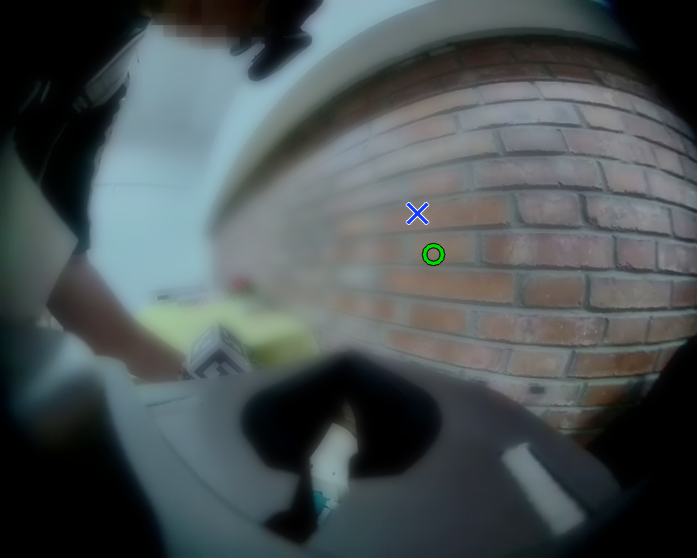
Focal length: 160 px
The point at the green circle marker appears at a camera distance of 260 millimeters.
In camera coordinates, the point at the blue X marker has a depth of 272 millimeters.
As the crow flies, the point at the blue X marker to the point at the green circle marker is 80 millimeters.
